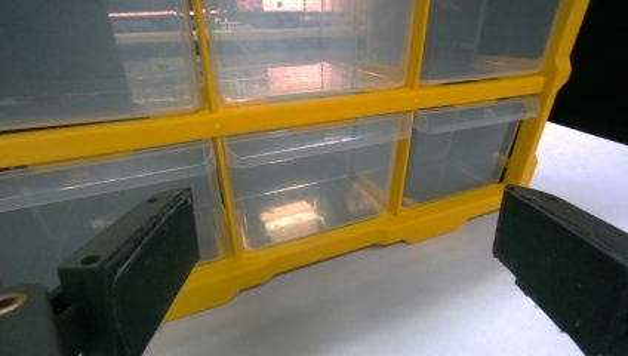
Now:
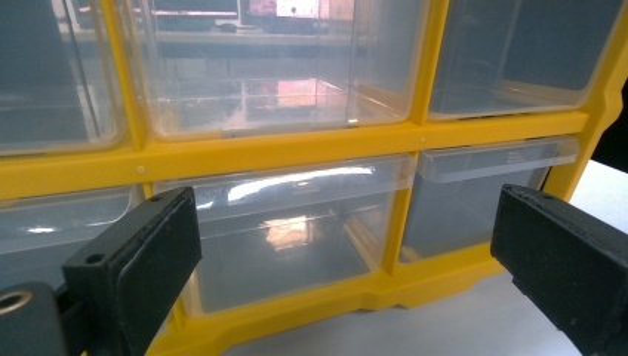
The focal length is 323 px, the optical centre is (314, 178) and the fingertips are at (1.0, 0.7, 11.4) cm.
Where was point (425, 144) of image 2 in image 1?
[419, 104]
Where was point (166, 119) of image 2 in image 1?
[230, 91]
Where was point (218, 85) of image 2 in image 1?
[257, 69]
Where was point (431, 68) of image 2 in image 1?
[420, 45]
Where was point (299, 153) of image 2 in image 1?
[323, 113]
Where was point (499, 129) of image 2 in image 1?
[476, 91]
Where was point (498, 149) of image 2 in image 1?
[475, 107]
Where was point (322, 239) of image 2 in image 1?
[339, 194]
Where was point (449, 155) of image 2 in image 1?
[438, 112]
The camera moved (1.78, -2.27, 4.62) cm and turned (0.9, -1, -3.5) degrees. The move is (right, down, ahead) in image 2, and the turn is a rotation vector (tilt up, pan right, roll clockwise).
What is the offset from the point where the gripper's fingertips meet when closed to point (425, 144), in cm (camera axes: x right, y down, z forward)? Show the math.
In image 1: (419, 104)
Lens distortion: small
With the camera's turn undone = (419, 104) rotated by (-0.9, 1, 3.5) degrees = (429, 116)
Parallax in y = 116 - 144 = -28 px
Pixels from centre = 116 - 178 = -62 px
Depth = (focal length × move down - pixels from centre × move ahead) / parallax = (323 × (-2.27) - (-62) × 4.62) / (-28) = (-733.21 - (-286.44)) / (-28) = -446.77 / (-28) = 16.0 cm
Right of the camera = (x - centre x) × depth / focal length = (425 - 314) × 16.0 / 323 = 5.5 cm
Down from the camera = (y - centre y) × depth / focal length = (144 - 178) × 16.0 / 323 = -1.7 cm
From the fingertips = (right, down, depth) - fingertips = (5.5, -1.7, 16.0) - (1.0, 0.7, 11.4) = (4.5, -2.4, 4.6) cm
Is that point where the fingertips would close? no
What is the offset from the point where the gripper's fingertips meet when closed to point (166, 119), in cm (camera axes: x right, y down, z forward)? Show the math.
In image 1: (230, 91)
Lens distortion: small
With the camera's turn undone = (230, 91) rotated by (-0.9, 1, 3.5) degrees = (242, 92)
Parallax in x = 242 - 166 = 76 px
Pixels from centre = 242 - 314 = -72 px
Depth = (focal length × move right - pixels from centre × move ahead) / parallax = (323 × 1.78 - (-72) × 4.62) / 76 = (574.94 - (-332.64)) / 76 = 907.58 / 76 = 11.9 cm
Right of the camera = (x - centre x) × depth / focal length = (166 - 314) × 11.9 / 323 = -5.5 cm
Down from the camera = (y - centre y) × depth / focal length = (119 - 178) × 11.9 / 323 = -2.2 cm
From the fingertips = (right, down, depth) - fingertips = (-5.5, -2.2, 11.9) - (1.0, 0.7, 11.4) = (-6.5, -2.9, 0.5) cm
Is that point where the fingertips would close? no
